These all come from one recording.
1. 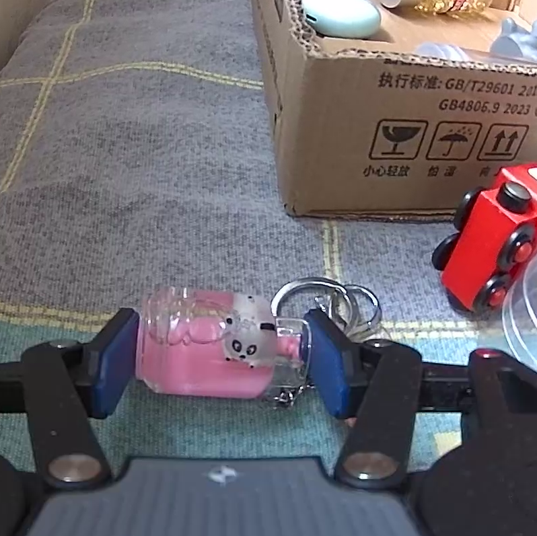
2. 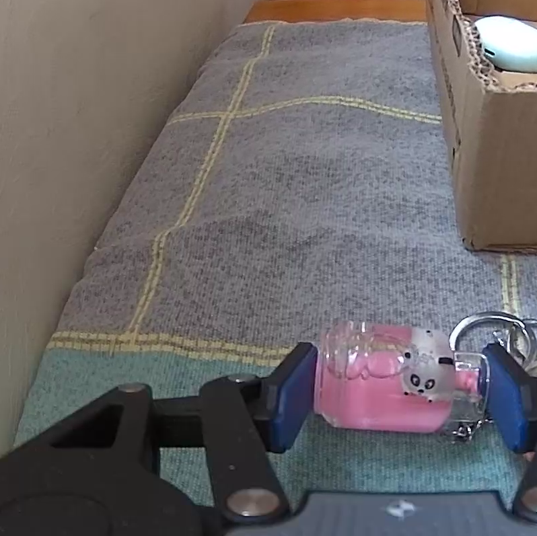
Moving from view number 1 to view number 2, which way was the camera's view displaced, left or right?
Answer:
Left
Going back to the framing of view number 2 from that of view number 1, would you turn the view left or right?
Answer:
Left
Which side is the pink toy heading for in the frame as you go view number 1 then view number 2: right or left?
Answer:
Right
